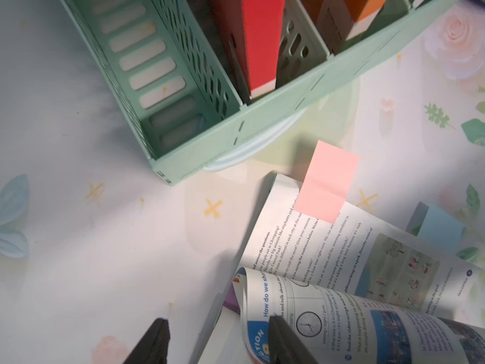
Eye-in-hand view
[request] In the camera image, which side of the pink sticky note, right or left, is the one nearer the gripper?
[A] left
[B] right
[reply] [A] left
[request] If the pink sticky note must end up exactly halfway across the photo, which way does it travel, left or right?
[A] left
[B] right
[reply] [A] left
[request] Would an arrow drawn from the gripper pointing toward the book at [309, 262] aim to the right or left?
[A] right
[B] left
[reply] [A] right
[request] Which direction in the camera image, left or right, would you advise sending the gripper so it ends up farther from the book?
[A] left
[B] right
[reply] [A] left
